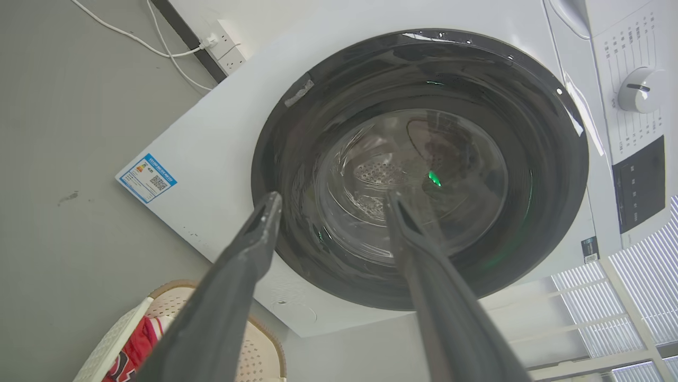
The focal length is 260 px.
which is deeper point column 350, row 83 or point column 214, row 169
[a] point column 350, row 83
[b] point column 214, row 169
b
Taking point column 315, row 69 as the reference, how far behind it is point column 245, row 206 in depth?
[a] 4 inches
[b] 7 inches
b
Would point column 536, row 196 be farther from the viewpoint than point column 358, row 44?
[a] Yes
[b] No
a
